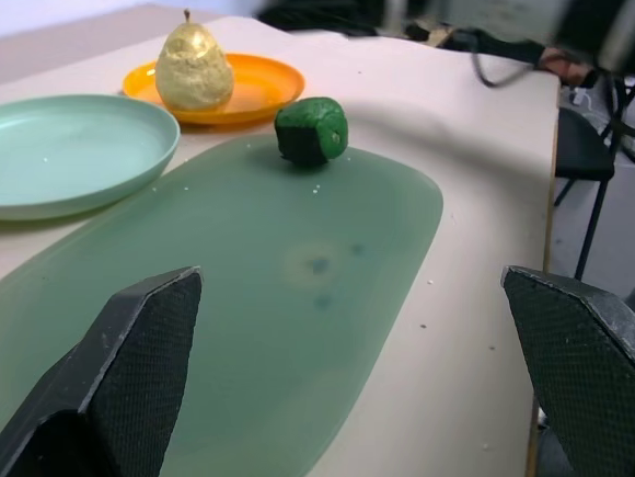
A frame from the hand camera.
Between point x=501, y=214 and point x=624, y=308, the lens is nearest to point x=624, y=308.
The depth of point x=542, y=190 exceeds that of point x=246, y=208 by 0.05 m.
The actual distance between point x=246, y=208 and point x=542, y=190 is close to 0.24 m.
